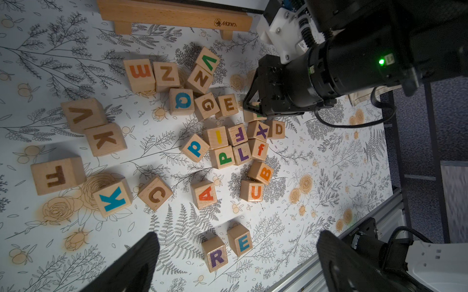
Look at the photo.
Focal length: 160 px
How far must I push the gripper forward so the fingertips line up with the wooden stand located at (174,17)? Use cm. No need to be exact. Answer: 19cm
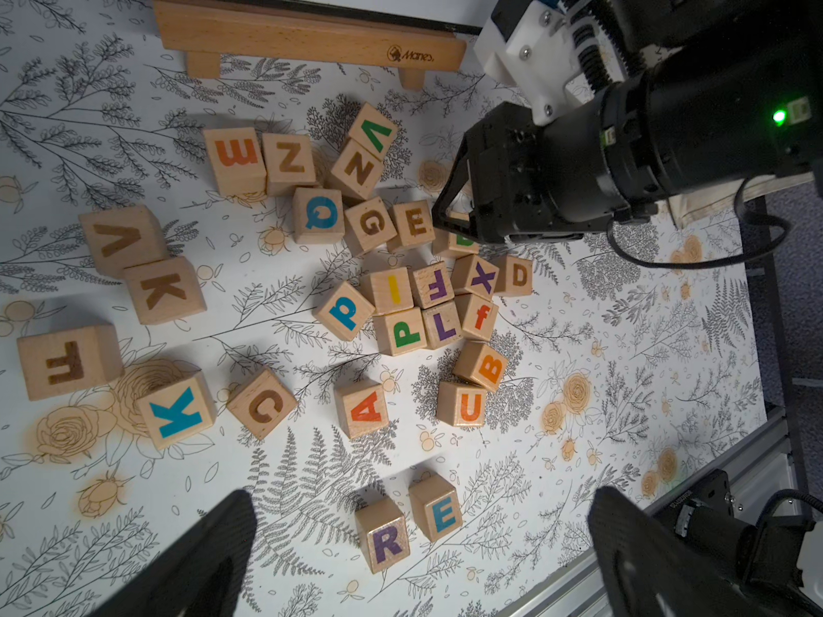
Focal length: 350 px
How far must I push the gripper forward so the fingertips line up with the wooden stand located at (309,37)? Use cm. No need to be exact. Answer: 19cm
